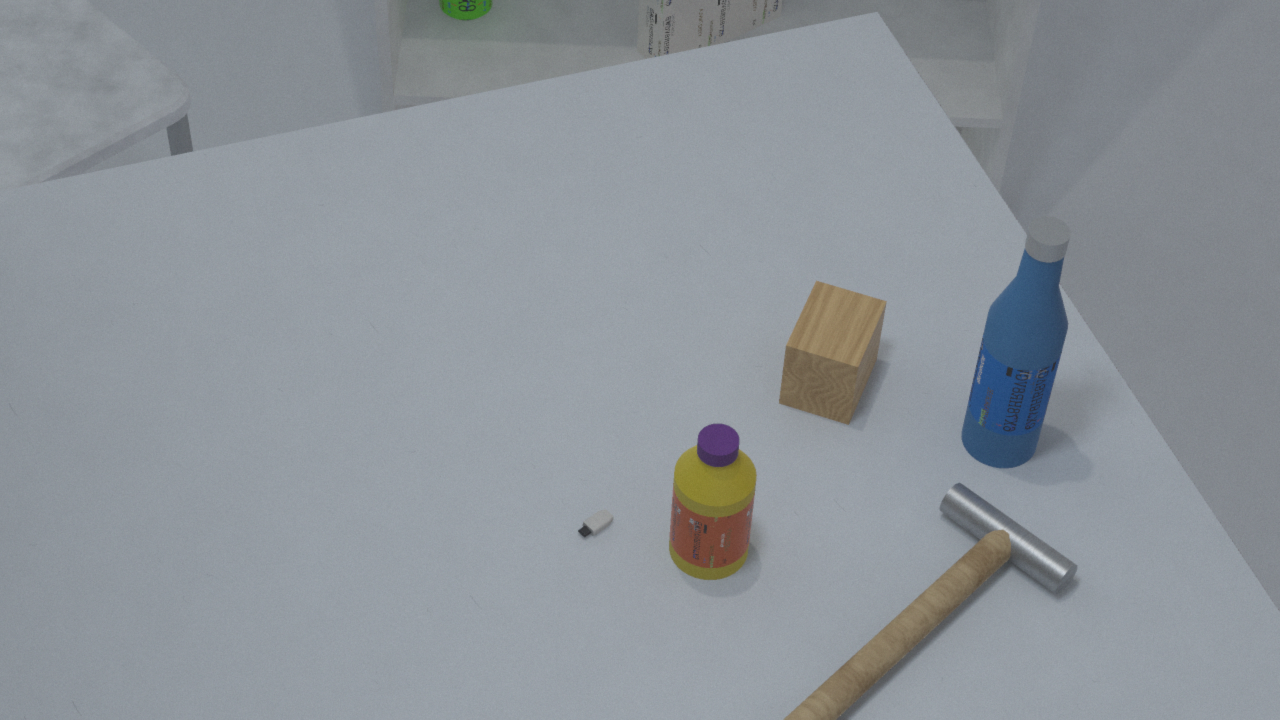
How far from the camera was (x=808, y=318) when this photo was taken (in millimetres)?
1697

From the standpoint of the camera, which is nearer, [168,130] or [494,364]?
[494,364]

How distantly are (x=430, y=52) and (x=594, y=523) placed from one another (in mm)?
1400

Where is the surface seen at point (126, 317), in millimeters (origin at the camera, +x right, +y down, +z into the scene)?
(-421, -35, 1767)

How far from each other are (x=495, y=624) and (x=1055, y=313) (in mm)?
469

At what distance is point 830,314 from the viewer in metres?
1.70

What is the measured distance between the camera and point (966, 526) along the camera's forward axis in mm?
1634

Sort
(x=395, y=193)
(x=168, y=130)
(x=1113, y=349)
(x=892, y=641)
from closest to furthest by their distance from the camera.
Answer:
(x=892, y=641) < (x=395, y=193) < (x=168, y=130) < (x=1113, y=349)

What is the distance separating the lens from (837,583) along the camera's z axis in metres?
1.61

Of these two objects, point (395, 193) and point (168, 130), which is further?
point (168, 130)

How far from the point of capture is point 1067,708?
1.54m

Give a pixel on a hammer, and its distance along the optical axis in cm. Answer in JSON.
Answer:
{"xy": [941, 598], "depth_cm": 157.2}

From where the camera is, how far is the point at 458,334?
176.6cm

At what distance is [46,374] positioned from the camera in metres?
1.72

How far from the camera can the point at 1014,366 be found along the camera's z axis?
1604mm

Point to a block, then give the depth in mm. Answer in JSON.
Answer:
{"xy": [832, 352], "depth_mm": 1673}

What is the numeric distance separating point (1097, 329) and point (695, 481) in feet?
5.36

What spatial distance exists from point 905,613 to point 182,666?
0.52 metres

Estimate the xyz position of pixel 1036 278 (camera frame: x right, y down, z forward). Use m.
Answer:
(0.286, -0.059, 1.555)
